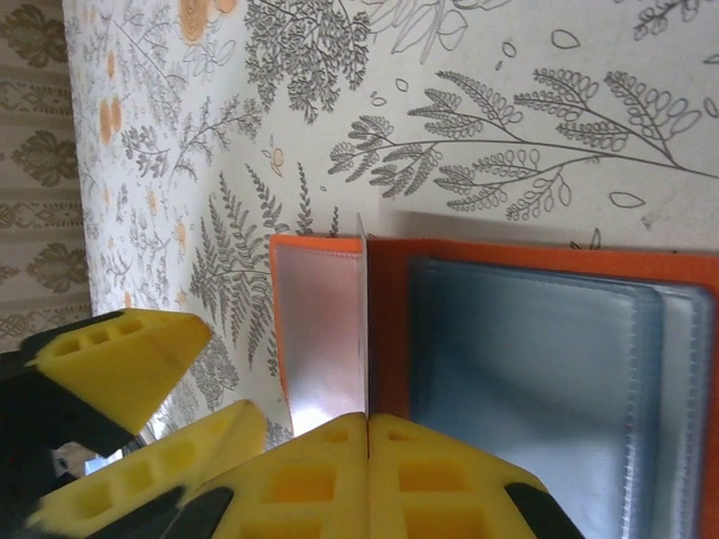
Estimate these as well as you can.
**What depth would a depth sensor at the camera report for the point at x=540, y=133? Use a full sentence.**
The camera is separated from the point at x=540, y=133 by 10.0 cm.

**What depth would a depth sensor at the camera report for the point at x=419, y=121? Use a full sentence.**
The camera is separated from the point at x=419, y=121 by 12.5 cm.

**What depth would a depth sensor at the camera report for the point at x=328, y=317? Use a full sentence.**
The camera is separated from the point at x=328, y=317 by 14.8 cm.

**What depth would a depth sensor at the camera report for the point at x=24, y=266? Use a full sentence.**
The camera is separated from the point at x=24, y=266 by 55.1 cm.

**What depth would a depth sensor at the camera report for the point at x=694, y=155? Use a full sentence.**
The camera is separated from the point at x=694, y=155 by 7.9 cm.

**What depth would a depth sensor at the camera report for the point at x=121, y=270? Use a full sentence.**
The camera is separated from the point at x=121, y=270 by 40.6 cm.

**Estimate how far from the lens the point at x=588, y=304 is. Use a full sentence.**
The point at x=588, y=304 lies at roughly 8.6 cm from the camera.

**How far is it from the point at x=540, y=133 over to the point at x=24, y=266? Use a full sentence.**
Going straight from the point at x=540, y=133 to the point at x=24, y=266 covers 65.3 cm.

